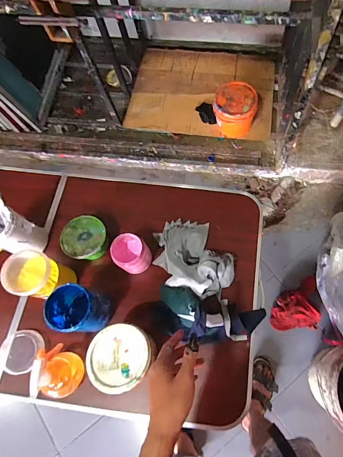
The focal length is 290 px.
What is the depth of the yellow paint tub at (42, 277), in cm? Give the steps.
Opposite edges: (0, 270), (76, 279)
True span: about 18.5 cm
Span in the image = sqrt((76 - 0)^2 + (279 - 270)^2) = 77 px
Depth = focal length * true span / span in the image = 290 * 18.5 / 77 = 69.7 cm
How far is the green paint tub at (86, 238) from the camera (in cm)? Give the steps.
Opposite edges: (59, 238), (107, 238)
True span: about 12.7 cm
Span in the image = 107 - 59 = 48 px
Depth = focal length * true span / span in the image = 290 * 12.7 / 48 = 76.7 cm
